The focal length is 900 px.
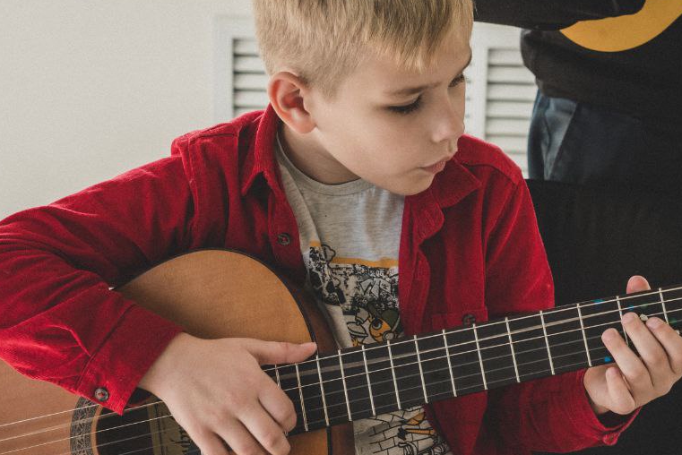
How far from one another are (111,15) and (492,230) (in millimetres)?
1338

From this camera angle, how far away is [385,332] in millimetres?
1126

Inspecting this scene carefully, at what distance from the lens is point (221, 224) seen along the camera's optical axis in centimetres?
117

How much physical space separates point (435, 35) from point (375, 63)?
0.08 meters

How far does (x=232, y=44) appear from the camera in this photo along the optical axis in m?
2.16

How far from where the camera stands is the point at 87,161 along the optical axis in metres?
2.25

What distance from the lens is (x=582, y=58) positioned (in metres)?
1.32

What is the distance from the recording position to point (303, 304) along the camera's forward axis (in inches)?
41.8

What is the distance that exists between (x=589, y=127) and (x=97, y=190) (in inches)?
28.3

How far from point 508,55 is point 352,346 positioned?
1.24m

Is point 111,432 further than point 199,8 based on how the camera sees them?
No

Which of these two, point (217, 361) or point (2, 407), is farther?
point (2, 407)

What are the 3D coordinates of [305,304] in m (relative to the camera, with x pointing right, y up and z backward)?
(-0.04, -0.09, -1.07)

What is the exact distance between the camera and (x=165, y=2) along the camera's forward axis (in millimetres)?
2134

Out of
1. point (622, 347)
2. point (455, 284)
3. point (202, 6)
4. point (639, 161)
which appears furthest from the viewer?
point (202, 6)

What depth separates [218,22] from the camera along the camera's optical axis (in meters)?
2.14

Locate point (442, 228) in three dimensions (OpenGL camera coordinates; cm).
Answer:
(13, 0, -113)

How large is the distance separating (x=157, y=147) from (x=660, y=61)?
1.33 m

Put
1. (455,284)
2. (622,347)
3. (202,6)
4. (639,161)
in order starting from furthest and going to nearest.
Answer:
1. (202,6)
2. (639,161)
3. (455,284)
4. (622,347)

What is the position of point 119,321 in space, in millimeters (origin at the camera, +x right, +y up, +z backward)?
(-247, -104, -1039)

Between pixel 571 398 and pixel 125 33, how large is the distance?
1.50 m

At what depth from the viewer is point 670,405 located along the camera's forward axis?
4.13ft

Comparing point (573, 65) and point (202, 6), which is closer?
point (573, 65)
